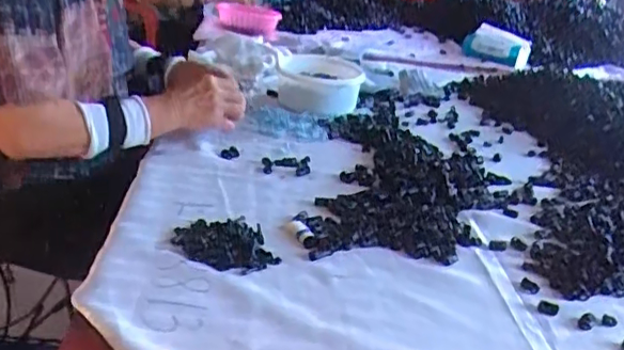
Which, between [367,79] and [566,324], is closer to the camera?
[566,324]

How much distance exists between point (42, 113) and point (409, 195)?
477 mm

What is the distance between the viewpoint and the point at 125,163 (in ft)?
2.822

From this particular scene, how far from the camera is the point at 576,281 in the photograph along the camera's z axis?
684 millimetres

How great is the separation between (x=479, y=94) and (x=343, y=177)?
1.879 feet

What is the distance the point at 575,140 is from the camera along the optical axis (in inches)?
41.24

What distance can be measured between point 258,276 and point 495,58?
46.74 inches

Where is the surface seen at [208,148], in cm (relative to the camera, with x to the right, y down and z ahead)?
(-15.8, -4.0, 91.0)

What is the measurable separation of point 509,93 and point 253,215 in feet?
2.473

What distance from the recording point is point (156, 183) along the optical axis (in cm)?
79.8

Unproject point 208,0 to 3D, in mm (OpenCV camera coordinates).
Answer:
(-324, -548, 1866)

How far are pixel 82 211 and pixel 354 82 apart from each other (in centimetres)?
52.3

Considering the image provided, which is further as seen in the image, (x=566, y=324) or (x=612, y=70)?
(x=612, y=70)

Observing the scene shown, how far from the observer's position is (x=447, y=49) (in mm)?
1712

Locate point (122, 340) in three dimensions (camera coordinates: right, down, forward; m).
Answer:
(-0.167, 0.146, 0.523)

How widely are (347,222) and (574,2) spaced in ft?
4.947

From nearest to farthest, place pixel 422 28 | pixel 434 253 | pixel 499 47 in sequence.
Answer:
pixel 434 253
pixel 499 47
pixel 422 28

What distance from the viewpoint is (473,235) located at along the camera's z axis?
74.6 centimetres

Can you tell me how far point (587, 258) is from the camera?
0.717 m

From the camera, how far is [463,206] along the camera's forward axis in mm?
804

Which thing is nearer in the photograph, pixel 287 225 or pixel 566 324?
pixel 566 324

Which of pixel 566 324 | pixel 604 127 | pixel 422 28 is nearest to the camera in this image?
pixel 566 324

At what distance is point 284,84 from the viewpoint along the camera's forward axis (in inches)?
43.60
